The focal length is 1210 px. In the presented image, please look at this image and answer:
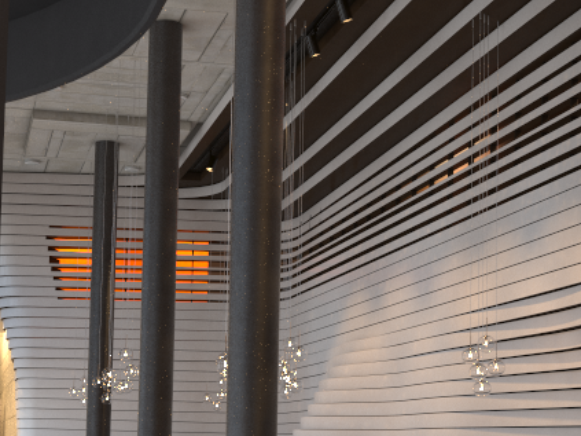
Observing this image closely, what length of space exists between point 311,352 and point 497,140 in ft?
22.3

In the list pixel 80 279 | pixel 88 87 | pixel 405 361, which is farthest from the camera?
pixel 80 279

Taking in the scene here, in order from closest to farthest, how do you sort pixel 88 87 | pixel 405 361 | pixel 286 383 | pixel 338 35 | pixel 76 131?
pixel 286 383, pixel 338 35, pixel 405 361, pixel 88 87, pixel 76 131

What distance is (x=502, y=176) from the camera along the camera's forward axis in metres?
13.1

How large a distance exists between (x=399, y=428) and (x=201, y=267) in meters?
7.10

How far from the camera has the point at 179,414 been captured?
69.0 feet

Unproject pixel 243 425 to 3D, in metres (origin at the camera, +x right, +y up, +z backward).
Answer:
(-0.33, -1.48, -8.59)

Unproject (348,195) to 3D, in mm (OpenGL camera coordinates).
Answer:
(851, 313, -18540)

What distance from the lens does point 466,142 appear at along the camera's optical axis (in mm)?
14268

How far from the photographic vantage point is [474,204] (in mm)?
13681

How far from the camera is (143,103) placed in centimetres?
1727

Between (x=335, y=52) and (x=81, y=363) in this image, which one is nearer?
(x=335, y=52)

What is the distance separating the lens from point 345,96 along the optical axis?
51.4 ft

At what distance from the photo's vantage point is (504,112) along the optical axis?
13.3 m

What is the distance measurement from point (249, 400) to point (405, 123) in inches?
296

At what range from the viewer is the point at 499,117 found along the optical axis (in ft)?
44.1

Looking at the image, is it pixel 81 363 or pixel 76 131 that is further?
pixel 81 363

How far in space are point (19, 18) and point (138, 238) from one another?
17.5 m

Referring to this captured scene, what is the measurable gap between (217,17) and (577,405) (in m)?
5.61

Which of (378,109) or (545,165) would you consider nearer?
(545,165)

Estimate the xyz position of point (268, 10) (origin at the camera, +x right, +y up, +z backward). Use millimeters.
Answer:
(-175, 1514, -9186)

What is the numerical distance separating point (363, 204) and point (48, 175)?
6.48m

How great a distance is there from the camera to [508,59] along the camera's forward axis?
1314 cm
